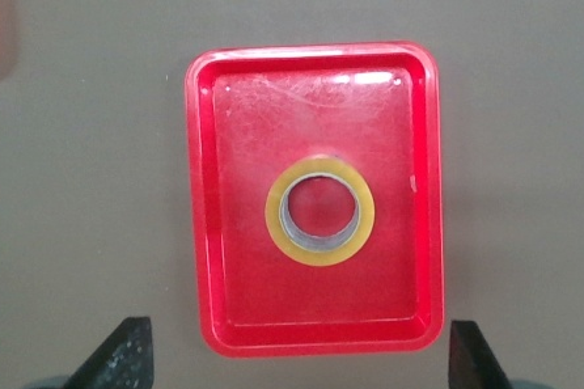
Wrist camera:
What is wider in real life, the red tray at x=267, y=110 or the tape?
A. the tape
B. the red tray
B. the red tray
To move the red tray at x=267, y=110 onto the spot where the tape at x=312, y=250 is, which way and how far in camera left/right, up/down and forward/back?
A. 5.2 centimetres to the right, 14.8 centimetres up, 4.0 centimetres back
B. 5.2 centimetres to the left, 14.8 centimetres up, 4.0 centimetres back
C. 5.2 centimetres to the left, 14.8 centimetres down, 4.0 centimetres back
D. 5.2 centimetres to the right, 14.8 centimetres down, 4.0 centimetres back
D. 5.2 centimetres to the right, 14.8 centimetres down, 4.0 centimetres back
